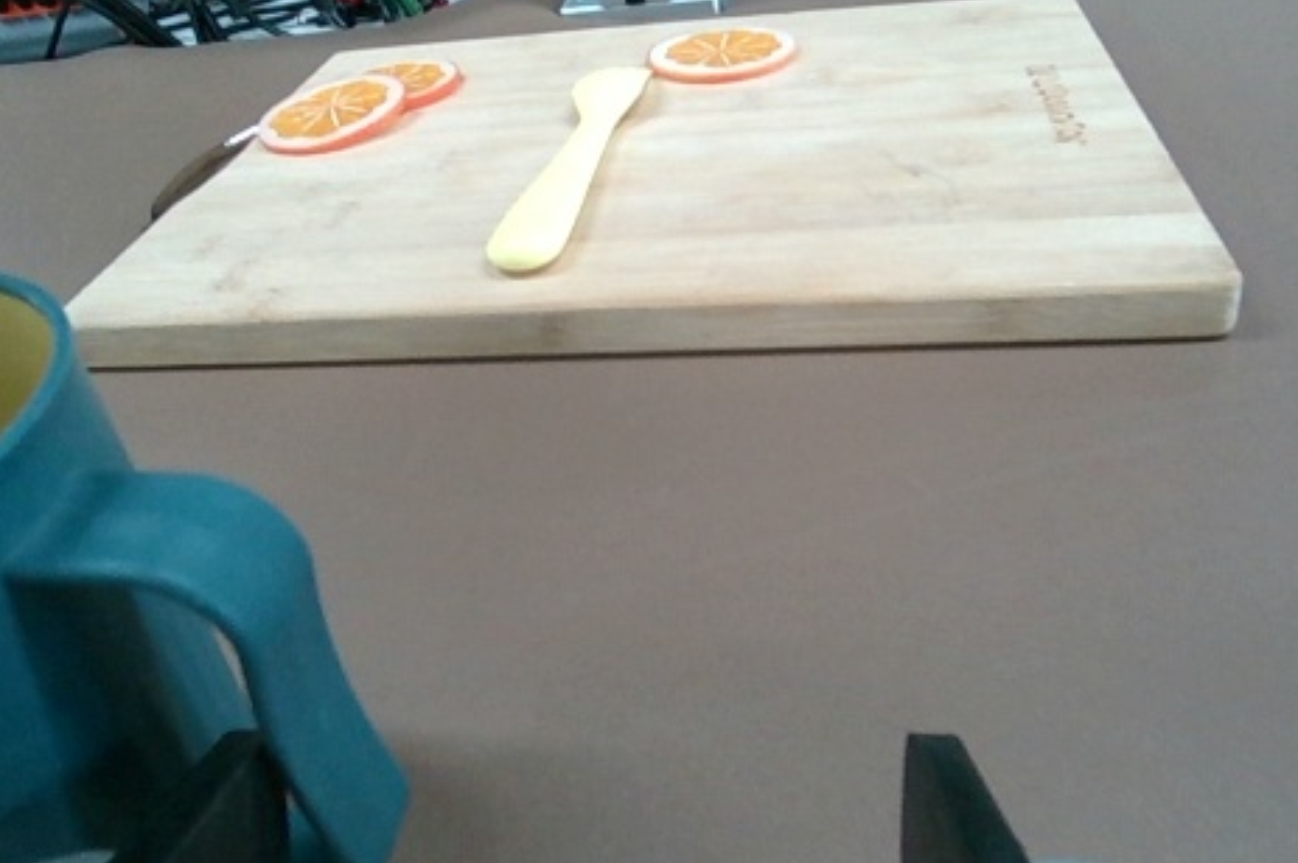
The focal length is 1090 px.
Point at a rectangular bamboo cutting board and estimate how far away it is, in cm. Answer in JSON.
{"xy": [948, 177], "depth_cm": 32.5}
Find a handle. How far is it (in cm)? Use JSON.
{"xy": [194, 542], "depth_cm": 12.5}
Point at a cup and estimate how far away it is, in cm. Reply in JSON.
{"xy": [15, 626], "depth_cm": 11.8}
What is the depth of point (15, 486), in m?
0.12
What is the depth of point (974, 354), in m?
0.28
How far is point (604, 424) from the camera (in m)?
0.27
